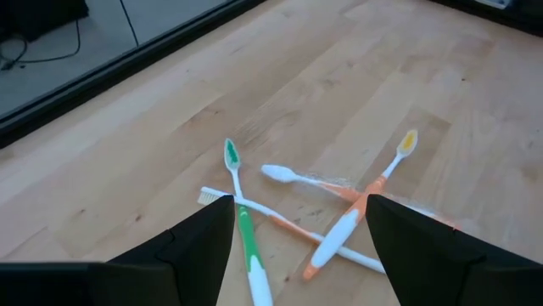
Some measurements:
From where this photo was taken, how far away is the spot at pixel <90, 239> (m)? 0.229
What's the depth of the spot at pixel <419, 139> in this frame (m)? 0.304
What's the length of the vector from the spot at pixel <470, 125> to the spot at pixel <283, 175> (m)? 0.235
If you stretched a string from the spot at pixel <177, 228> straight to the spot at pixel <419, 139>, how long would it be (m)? 0.298
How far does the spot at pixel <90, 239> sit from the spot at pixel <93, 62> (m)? 1.925
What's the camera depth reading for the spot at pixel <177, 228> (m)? 0.076
